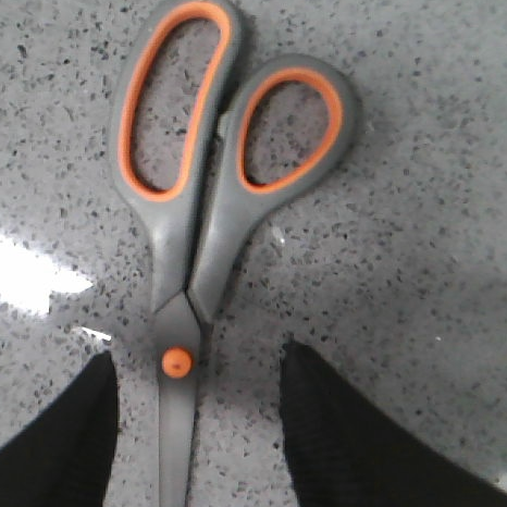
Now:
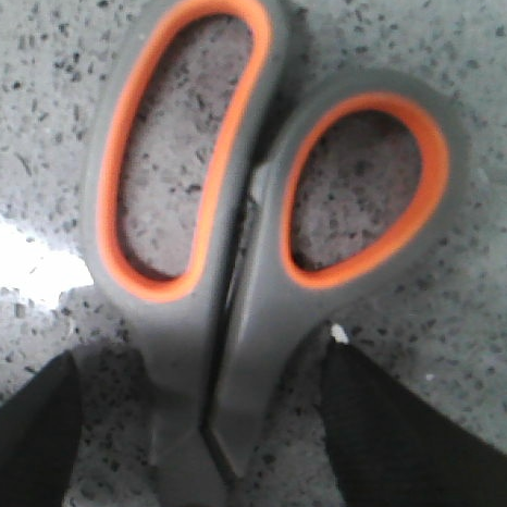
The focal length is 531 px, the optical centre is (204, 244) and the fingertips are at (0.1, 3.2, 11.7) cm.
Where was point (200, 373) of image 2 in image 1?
[184, 250]
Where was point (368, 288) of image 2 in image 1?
[292, 194]
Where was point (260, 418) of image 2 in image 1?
[223, 284]
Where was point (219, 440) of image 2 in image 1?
[196, 296]
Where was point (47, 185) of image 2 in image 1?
[84, 127]
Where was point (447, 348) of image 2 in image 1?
[349, 242]
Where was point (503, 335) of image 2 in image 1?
[386, 234]
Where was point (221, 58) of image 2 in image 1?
[200, 46]
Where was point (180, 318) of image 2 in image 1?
[171, 212]
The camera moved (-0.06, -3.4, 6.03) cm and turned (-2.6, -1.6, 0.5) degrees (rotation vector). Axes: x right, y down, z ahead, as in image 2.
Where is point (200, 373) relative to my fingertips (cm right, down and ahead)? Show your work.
Match in image 1: (184, 250)
Lens distortion: small
Without the rotation = (184, 250) rotated by (2.6, 1.6, -0.5) degrees = (199, 226)
Parallax in y = 226 - 373 = -147 px
Pixels from centre = 226 - 244 = -18 px
Depth = (focal length × move down - pixels from centre × move ahead) / parallax = (531 × (-3.4) - (-18) × 6.03) / (-147) = (-1805.4 - (-108.54)) / (-147) = -1696.86 / (-147) = 11.5 cm
Right of the camera = (x - centre x) × depth / focal length = (200 - 204) × 11.5 / 531 = -0.1 cm
Down from the camera = (y - centre y) × depth / focal length = (373 - 244) × 11.5 / 531 = 2.8 cm
From the fingertips = (right, down, depth) - fingertips = (-0.1, 2.8, 11.5) - (0.1, 3.2, 11.7) = (-0.2, -0.4, -0.2) cm
Would the fingertips close on that exact spot? yes
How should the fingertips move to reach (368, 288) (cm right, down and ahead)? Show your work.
Match in image 1: (292, 194)
Lens distortion: small
Without the rotation = (292, 194) rotated by (2.6, 1.6, -0.5) degrees = (307, 168)
Parallax in y = 168 - 288 = -120 px
Pixels from centre = 168 - 244 = -76 px
Depth = (focal length × move down - pixels from centre × move ahead) / parallax = (531 × (-3.4) - (-76) × 6.03) / (-120) = (-1805.4 - (-458.28)) / (-120) = -1347.12 / (-120) = 11.2 cm
Right of the camera = (x - centre x) × depth / focal length = (368 - 204) × 11.2 / 531 = 3.5 cm
Down from the camera = (y - centre y) × depth / focal length = (288 - 244) × 11.2 / 531 = 0.9 cm
From the fingertips = (right, down, depth) - fingertips = (3.5, 0.9, 11.2) - (0.1, 3.2, 11.7) = (3.4, -2.3, -0.5) cm
Would the fingertips close on that exact spot? no
